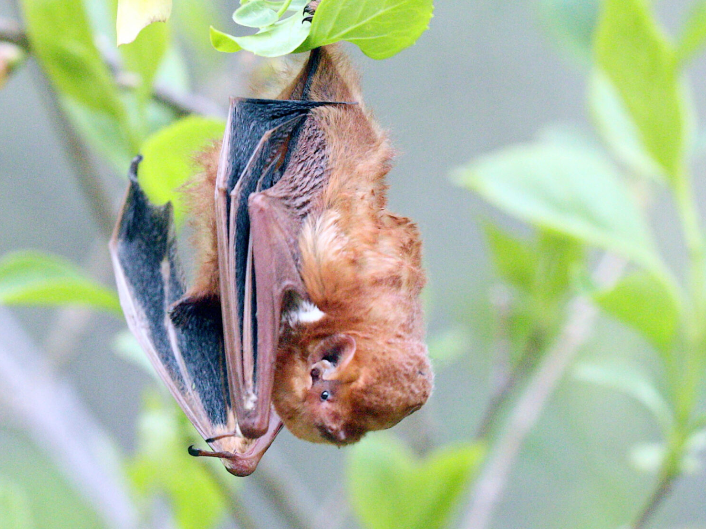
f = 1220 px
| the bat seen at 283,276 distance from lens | 17.7cm |
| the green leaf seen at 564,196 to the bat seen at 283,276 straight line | 5.6cm |
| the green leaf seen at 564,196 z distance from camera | 20.5cm |
